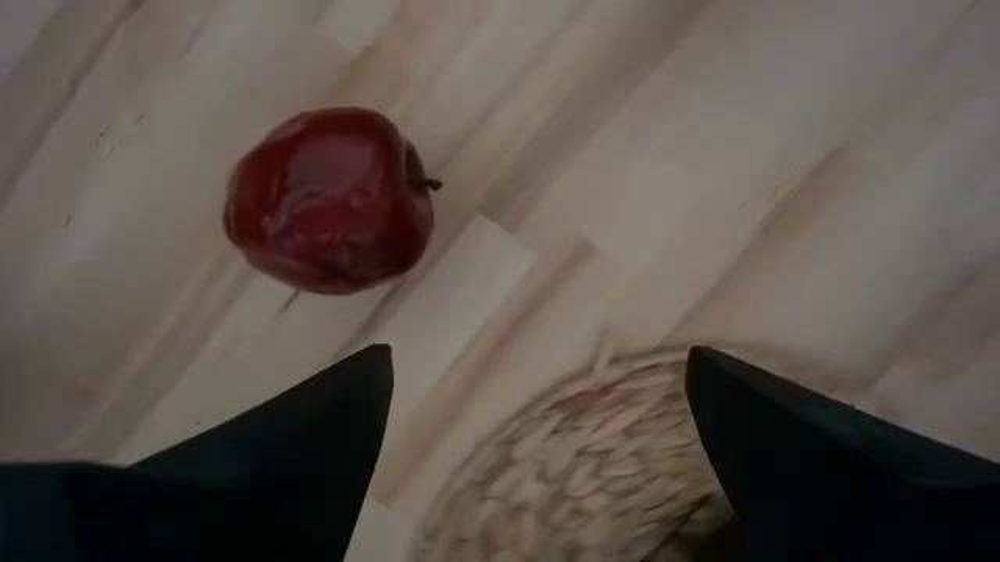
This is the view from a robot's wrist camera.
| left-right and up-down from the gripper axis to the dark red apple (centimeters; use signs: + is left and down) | (7.8, -2.1) |
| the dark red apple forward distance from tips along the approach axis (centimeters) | 9.6 |
